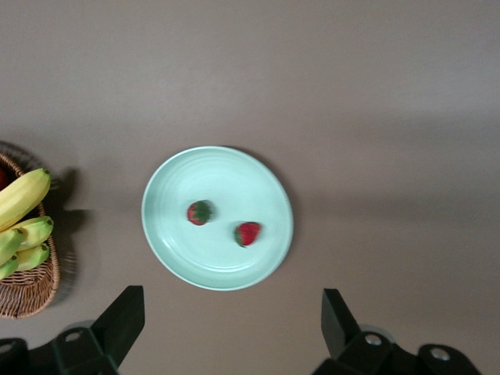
Sorting the image centre and the brown wicker basket seen at (28, 291) by x descending, which comes first, the centre or the object?
the centre
If both were equally far from the lens, would the pale mint plate seen at (224, 176) block less of the view behind it than the strawberry seen at (247, 230)?
no
Drag the brown wicker basket seen at (28, 291) horizontally toward the nearest side edge of the frame. Which of its sides is at the front, left or right?
left
Is this statement false or true: the pale mint plate seen at (224, 176) is larger than the strawberry seen at (247, 230) in real life?
true
